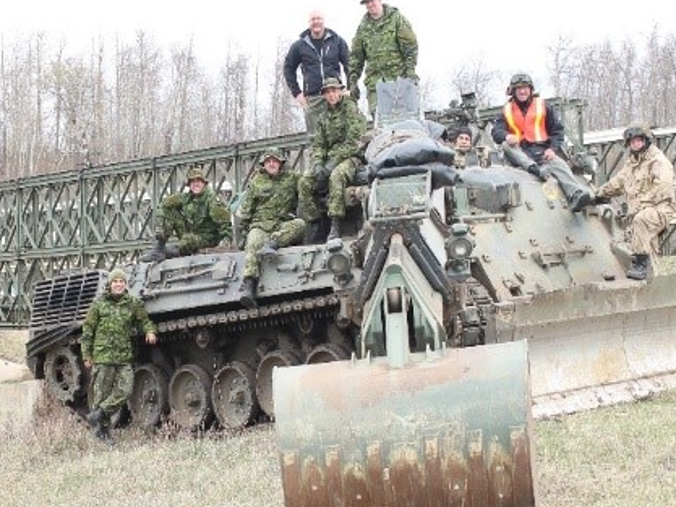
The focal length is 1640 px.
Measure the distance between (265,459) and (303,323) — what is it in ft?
9.18

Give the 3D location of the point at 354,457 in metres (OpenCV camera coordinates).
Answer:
(0.08, 1.05, 8.37)

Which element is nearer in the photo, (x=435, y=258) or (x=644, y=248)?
(x=435, y=258)

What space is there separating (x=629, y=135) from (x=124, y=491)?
6410 millimetres

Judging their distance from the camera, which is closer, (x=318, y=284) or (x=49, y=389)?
(x=318, y=284)

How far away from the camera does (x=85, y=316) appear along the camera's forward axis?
62.8 ft

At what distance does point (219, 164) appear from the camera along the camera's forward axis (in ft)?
79.1

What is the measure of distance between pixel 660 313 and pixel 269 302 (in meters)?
4.07

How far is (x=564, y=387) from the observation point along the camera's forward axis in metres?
14.4

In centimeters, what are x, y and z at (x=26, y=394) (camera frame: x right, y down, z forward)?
(-590, 267, 3074)

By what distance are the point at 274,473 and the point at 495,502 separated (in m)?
5.48

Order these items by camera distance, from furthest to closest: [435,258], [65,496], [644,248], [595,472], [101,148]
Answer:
[101,148] → [644,248] → [65,496] → [595,472] → [435,258]

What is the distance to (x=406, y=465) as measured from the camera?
8.31m

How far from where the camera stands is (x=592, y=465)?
12.1m

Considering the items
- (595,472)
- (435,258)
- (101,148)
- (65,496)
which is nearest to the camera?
(435,258)

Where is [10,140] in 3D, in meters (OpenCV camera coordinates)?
(-12.15, -4.22, 60.51)

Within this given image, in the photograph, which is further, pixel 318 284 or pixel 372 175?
pixel 318 284

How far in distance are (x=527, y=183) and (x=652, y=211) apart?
1358 mm

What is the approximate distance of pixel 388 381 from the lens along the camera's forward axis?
8.49 m

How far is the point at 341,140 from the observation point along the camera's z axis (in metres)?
16.2

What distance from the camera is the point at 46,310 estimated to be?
1973 cm

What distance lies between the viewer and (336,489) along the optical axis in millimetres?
8412

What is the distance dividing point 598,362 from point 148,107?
4608 centimetres
